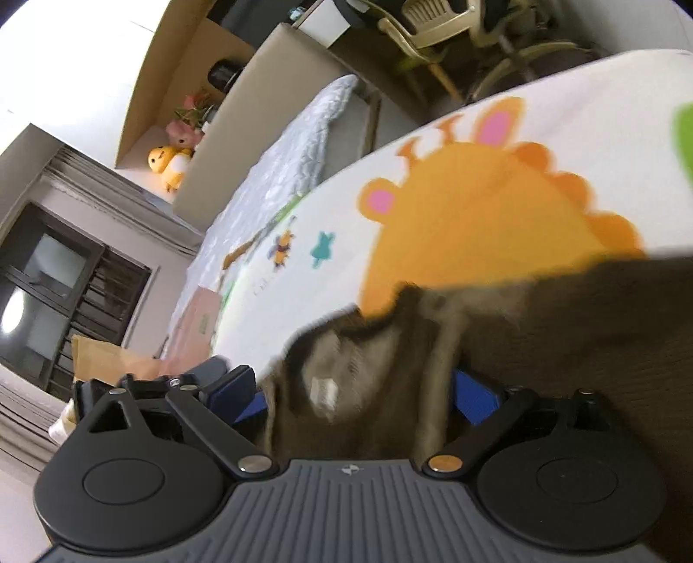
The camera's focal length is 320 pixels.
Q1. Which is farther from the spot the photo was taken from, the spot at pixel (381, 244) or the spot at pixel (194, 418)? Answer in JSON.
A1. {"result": "spot at pixel (381, 244)"}

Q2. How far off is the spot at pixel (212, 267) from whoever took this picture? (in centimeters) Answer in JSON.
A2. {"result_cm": 110.6}

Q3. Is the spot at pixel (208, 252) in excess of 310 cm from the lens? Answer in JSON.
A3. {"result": false}

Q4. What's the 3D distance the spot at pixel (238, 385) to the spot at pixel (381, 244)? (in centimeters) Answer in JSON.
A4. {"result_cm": 18.3}

